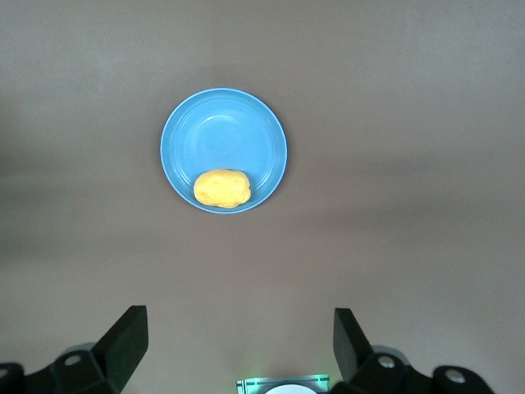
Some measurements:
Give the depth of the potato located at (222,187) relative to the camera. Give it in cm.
48.5

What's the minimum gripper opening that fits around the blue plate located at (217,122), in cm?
20.0

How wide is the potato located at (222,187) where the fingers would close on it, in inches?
2.3

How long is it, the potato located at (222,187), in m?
0.088

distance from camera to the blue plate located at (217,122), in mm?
503

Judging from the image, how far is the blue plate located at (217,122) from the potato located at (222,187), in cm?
10.5

